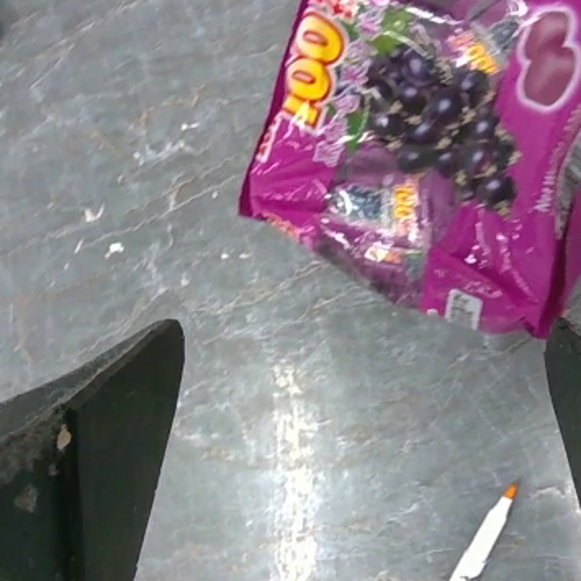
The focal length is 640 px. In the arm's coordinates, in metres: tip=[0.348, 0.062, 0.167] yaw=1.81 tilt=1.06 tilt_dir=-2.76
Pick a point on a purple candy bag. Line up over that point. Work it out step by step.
Purple candy bag: pixel (470, 117)
Spot straight below the gripper: (445, 347)
Gap right in the picture ~ 0.020 m
Gap up in the picture ~ 0.086 m
Picture right, in the arm's axes = (cos(yaw), sin(yaw)) = (cos(1.81), sin(1.81)) = (-0.237, 0.972)
Picture up, in the arm's axes = (-sin(yaw), cos(yaw)) = (-0.972, -0.237)
Move = gap right * picture right + gap up * picture up = 0.020 * (-0.237, 0.972) + 0.086 * (-0.972, -0.237) = (-0.088, -0.001) m
Goal = tip + move = (0.348, 0.062) + (-0.088, -0.001) = (0.260, 0.061) m
Length of the move = sqrt((-0.088)**2 + (-0.001)**2) = 0.088 m
Lined up already (within 0.02 m)? 0.088 >= 0.02, so no
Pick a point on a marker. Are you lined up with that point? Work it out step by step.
Marker: pixel (470, 567)
Spot straight below the gripper: (445, 347)
Gap right in the picture ~ 0.008 m
Gap up in the picture ~ -0.097 m
Picture right, in the arm's axes = (cos(yaw), sin(yaw)) = (cos(1.81), sin(1.81)) = (-0.237, 0.972)
Picture up, in the arm's axes = (-sin(yaw), cos(yaw)) = (-0.972, -0.237)
Move = gap right * picture right + gap up * picture up = 0.008 * (-0.237, 0.972) + (-0.097) * (-0.972, -0.237) = (0.092, 0.031) m
Goal = tip + move = (0.348, 0.062) + (0.092, 0.031) = (0.440, 0.093) m
Length of the move = sqrt(0.092**2 + 0.031**2) = 0.097 m
Lined up (within 0.02 m)? 0.097 >= 0.02, so no
